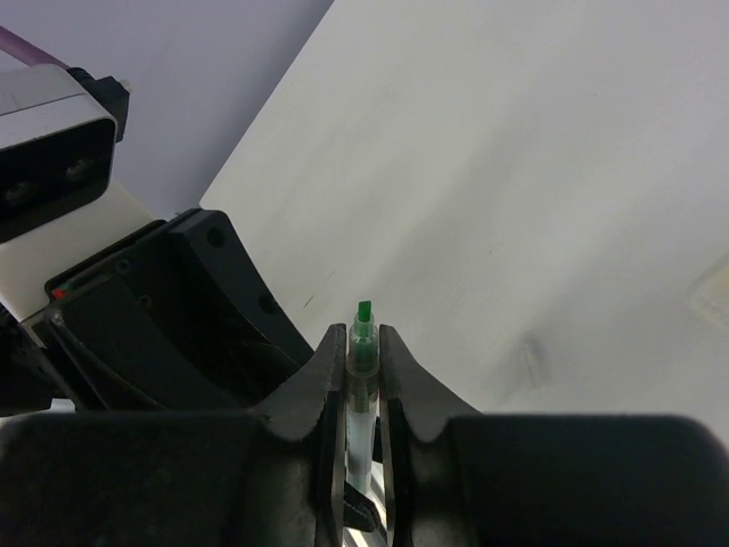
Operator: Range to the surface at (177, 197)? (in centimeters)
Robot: about 64.7 centimeters
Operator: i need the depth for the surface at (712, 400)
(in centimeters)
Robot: about 25.2 centimeters
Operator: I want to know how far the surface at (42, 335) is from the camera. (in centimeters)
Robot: about 13.9 centimeters
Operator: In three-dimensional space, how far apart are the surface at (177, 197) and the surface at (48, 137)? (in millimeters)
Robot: about 570 millimeters
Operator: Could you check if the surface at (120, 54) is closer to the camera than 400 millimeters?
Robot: no
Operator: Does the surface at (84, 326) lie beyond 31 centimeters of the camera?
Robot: no
